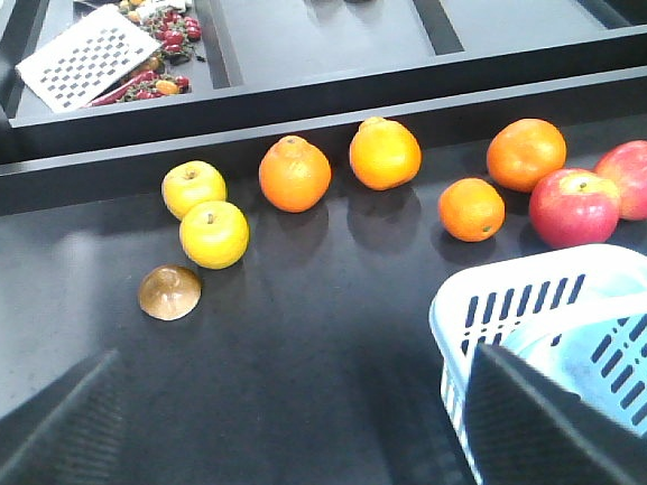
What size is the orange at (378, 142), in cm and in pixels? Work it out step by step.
Physical span ≈ 9.5 cm
Endpoints: (366, 119), (399, 184)
Span in pixels = √((399 - 366)² + (184 - 119)²) = 73 px
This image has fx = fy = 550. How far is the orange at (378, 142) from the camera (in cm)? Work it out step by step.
Distance from the camera = focal length · physical span / span in pixels = 550 · 9.5 / 73 = 71.6 cm
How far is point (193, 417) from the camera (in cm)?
55.1
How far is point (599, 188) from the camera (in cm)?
60.8
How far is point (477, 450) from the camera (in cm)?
11.7
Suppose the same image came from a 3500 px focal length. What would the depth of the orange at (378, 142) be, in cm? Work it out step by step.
Distance from the camera = focal length · physical span / span in pixels = 3500 · 9.5 / 73 = 455.5 cm
